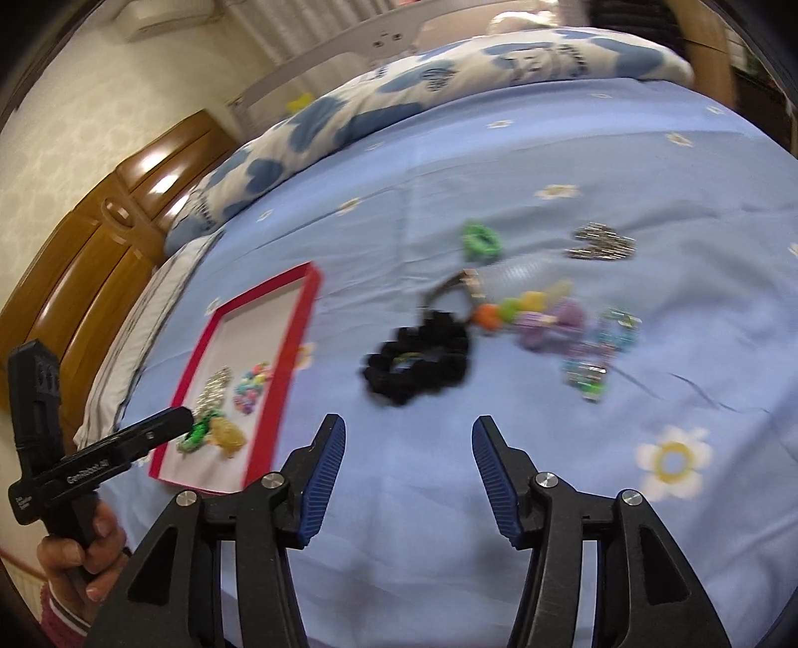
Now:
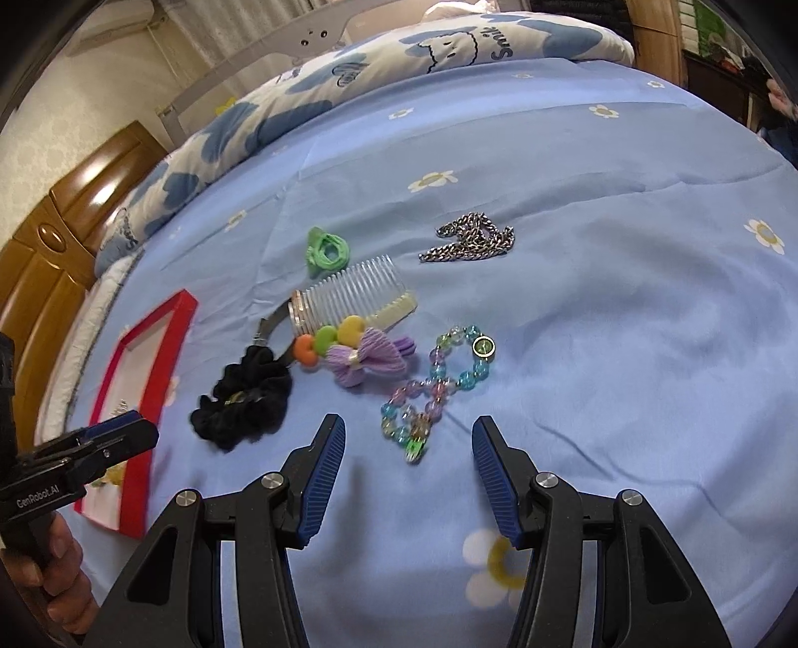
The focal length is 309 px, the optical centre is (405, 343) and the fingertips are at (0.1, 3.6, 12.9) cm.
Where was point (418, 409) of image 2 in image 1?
[591, 363]
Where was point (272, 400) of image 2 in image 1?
[462, 357]
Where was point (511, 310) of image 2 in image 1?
[644, 299]
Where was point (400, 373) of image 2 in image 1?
[578, 336]
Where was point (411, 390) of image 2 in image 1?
[582, 349]
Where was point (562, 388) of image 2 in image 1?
[683, 353]
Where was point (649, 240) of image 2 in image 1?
[728, 259]
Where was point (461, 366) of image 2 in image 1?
[616, 335]
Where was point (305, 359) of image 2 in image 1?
[489, 323]
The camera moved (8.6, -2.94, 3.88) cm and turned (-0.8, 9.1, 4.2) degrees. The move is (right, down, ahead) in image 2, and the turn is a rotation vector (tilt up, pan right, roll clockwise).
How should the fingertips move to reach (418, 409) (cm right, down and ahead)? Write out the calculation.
Match in image 1: (591, 363)
Lens distortion: too large to triangulate
Depth by eye ≈ 15.0 cm
Right of the camera = (x - centre x) × depth / focal length = (418 - 405) × 15.0 / 309 = 0.6 cm
Down from the camera = (y - centre y) × depth / focal length = (409 - 343) × 15.0 / 309 = 3.2 cm
From the fingertips = (right, down, depth) - fingertips = (0.6, 3.2, 15.0) - (0.1, 3.6, 12.9) = (0.5, -0.4, 2.1) cm
Between the fingers? no
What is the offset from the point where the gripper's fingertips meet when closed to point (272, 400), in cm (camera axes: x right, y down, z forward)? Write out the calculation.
Match in image 1: (462, 357)
Lens distortion: too large to triangulate
Depth by eye ≈ 17.0 cm
Right of the camera ≈ -8.0 cm
Down from the camera ≈ 3.4 cm
From the fingertips = (right, down, depth) - fingertips = (-8.0, 3.4, 17.0) - (0.1, 3.6, 12.9) = (-8.1, -0.2, 4.1) cm
Between the fingers? no
